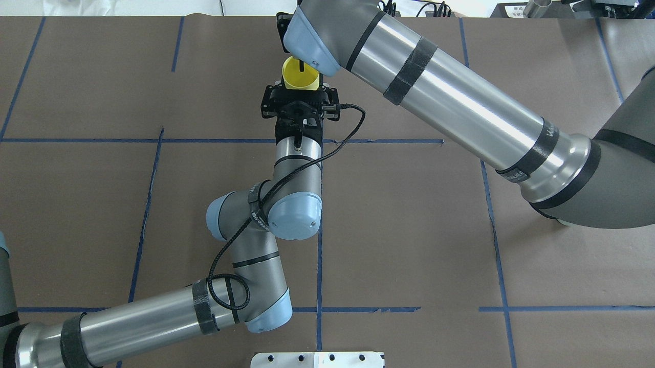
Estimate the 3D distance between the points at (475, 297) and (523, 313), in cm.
10.5
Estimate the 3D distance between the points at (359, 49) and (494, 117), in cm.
16.3
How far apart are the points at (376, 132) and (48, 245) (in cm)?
79.6
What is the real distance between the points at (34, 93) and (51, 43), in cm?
16.4
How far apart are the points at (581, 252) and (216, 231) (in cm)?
78.2
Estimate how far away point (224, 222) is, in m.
0.561
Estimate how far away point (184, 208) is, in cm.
83.0
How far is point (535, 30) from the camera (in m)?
1.028
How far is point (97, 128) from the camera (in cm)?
89.9
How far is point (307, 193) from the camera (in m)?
0.512
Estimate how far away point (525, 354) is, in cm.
73.1
